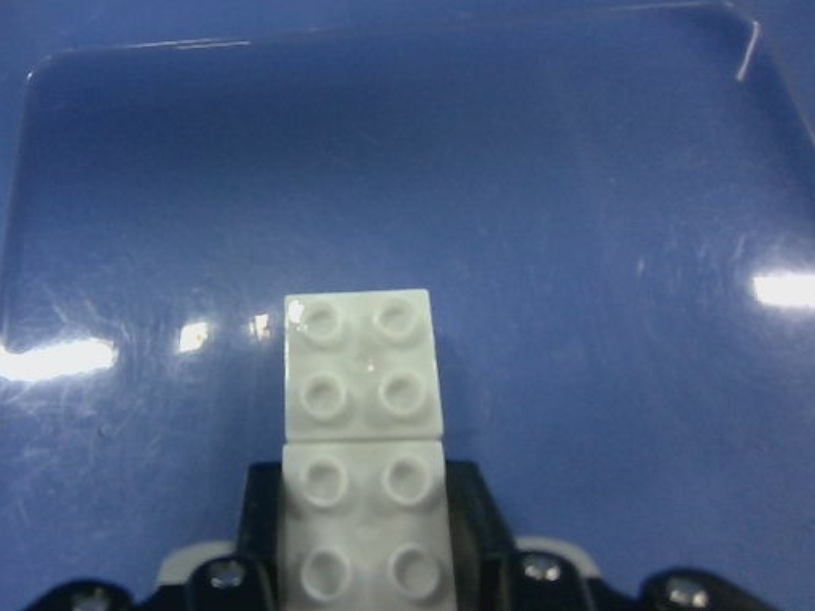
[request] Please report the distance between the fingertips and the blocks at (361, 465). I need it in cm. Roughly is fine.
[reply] 2cm from the fingertips.
